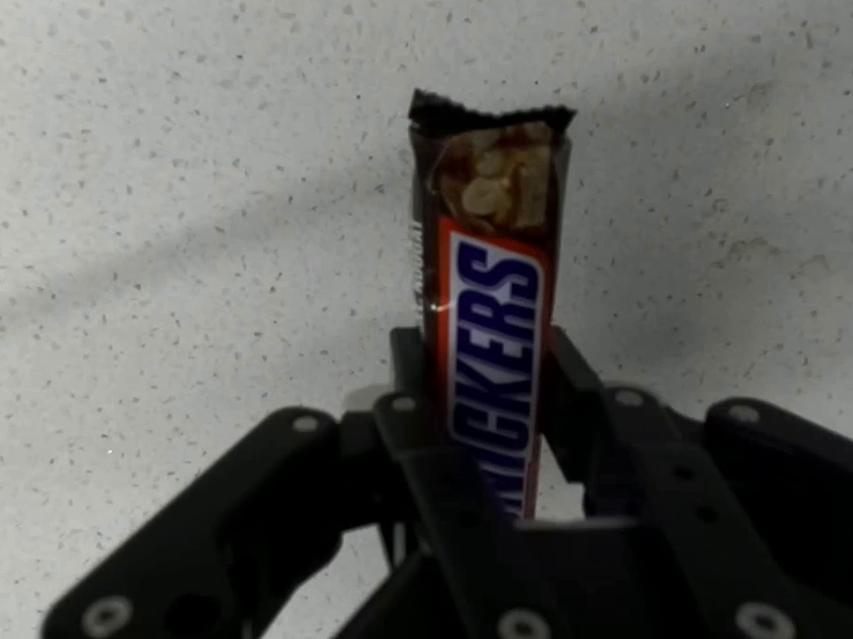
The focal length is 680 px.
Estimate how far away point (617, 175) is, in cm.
25.8
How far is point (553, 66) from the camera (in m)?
0.242
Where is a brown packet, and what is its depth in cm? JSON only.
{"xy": [490, 156], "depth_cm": 12.9}
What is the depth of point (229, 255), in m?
0.258
